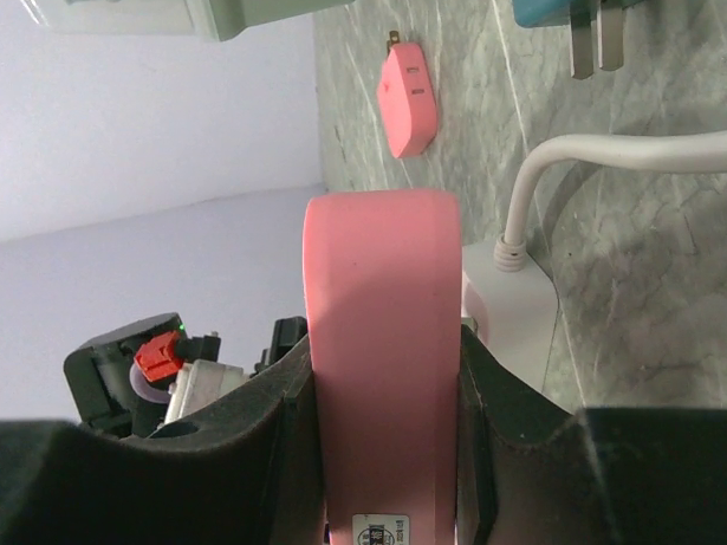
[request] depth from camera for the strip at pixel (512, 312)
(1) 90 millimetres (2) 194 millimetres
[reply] (2) 194 millimetres
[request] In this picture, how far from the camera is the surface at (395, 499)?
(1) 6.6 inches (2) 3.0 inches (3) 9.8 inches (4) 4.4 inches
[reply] (4) 4.4 inches
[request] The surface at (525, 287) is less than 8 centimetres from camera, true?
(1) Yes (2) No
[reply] (2) No
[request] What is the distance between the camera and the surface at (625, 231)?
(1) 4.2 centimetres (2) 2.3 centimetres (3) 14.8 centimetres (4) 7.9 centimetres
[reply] (3) 14.8 centimetres
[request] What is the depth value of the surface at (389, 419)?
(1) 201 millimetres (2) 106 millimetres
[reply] (2) 106 millimetres
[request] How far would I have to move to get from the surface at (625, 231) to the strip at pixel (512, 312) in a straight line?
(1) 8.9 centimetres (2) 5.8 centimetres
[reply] (2) 5.8 centimetres
